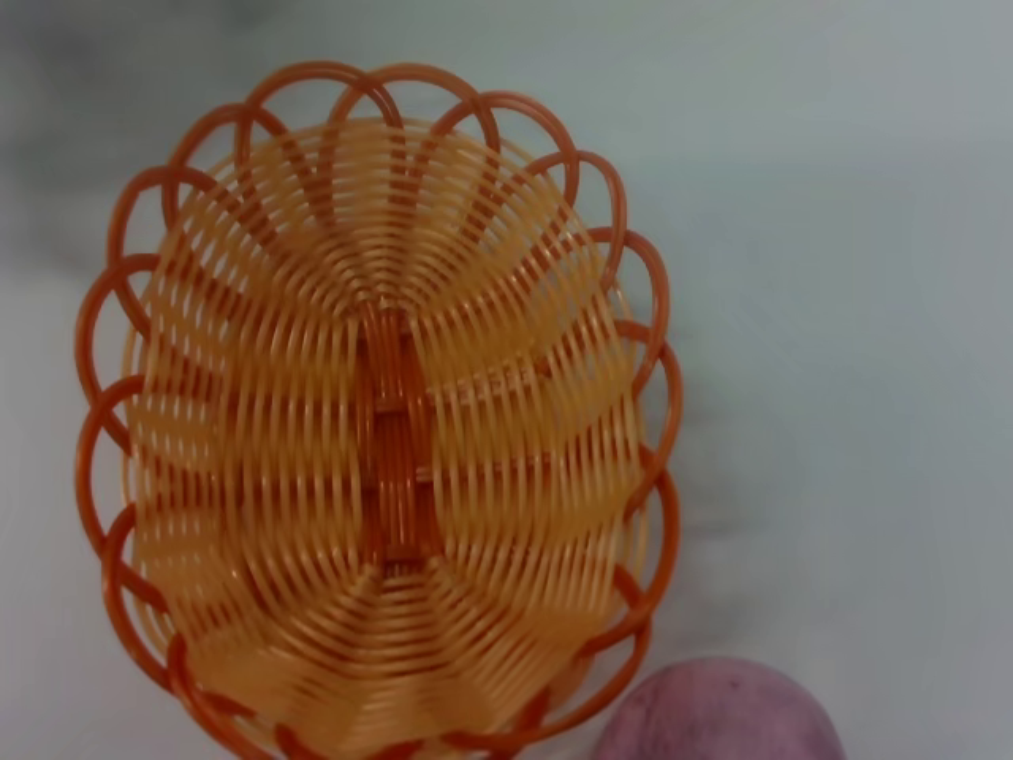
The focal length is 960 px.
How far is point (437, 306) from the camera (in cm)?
25.5
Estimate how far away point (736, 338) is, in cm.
27.2
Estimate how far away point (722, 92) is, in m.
0.33
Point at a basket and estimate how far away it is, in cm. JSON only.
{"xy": [391, 471], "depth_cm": 23.1}
